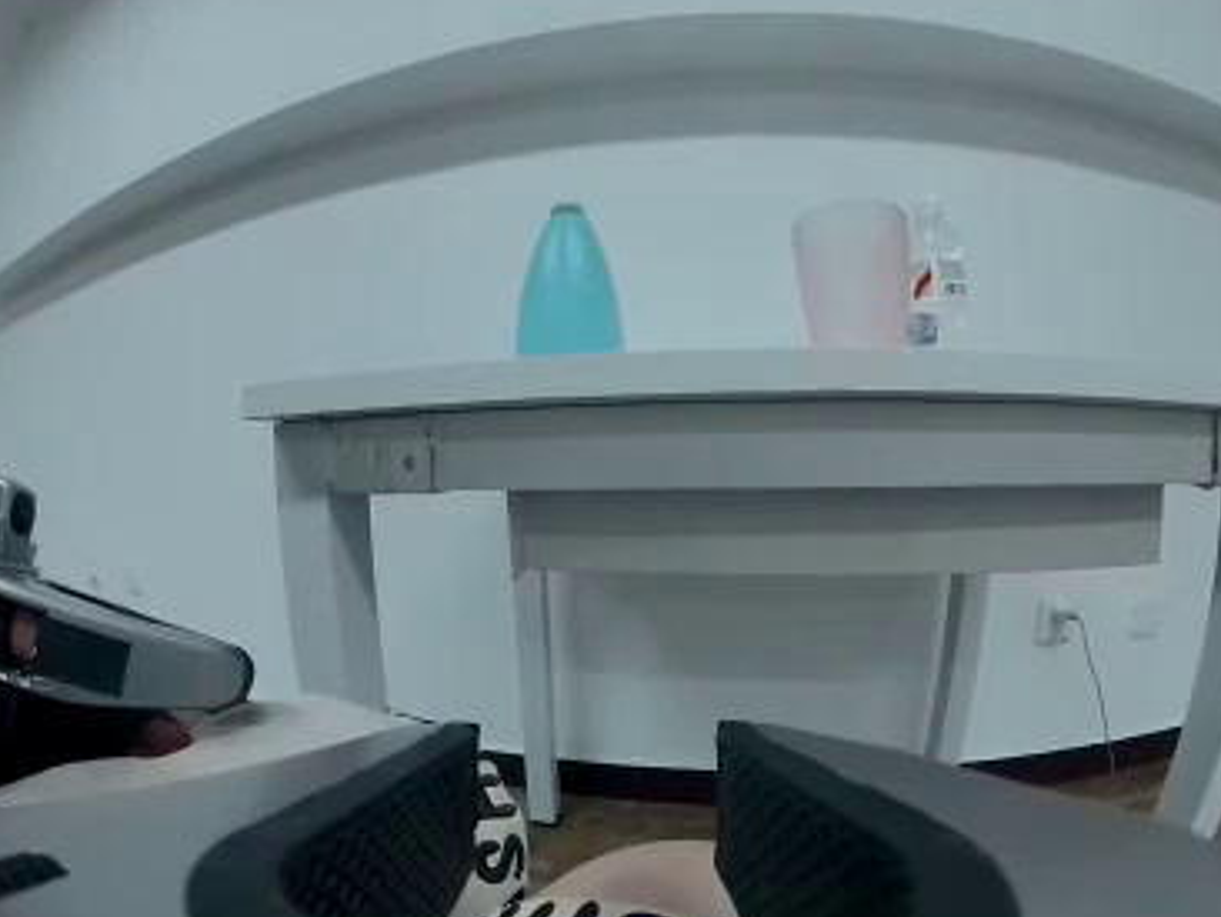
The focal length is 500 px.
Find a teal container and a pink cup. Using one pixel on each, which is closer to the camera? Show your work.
Teal container: pixel (572, 301), depth ≈ 34.0 cm
Pink cup: pixel (852, 248), depth ≈ 27.0 cm
Comparison: 27.0 < 34.0
Closer: pink cup
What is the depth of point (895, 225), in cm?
26.0
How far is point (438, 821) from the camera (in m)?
0.080
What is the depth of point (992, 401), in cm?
24.7
